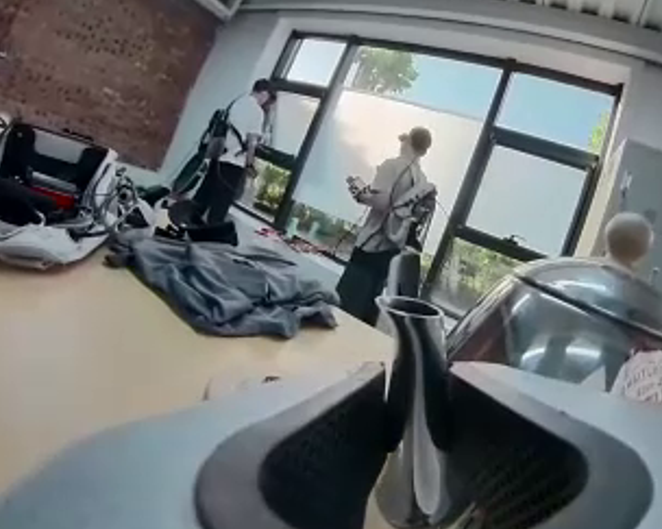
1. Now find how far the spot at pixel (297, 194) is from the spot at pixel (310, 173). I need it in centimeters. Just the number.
25.9
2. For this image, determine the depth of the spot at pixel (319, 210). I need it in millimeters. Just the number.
3182
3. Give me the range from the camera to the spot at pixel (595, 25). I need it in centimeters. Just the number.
141.4
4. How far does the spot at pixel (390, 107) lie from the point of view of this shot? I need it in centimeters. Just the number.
277.7
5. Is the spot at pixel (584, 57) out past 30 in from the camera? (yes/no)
Yes.
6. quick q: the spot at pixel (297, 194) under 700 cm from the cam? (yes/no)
Yes.
